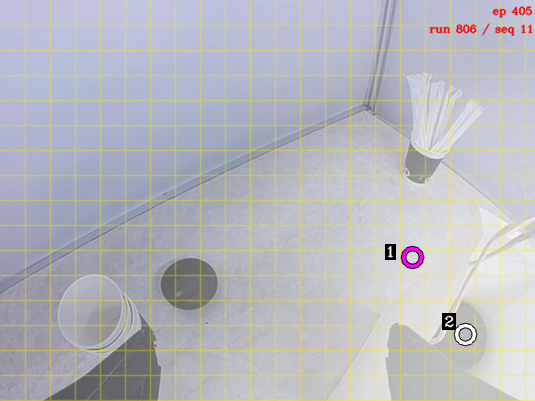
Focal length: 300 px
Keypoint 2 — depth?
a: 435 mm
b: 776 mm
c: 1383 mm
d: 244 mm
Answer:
d
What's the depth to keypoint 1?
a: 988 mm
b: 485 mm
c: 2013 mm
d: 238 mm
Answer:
b
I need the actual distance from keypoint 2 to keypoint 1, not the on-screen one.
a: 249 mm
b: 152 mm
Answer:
a
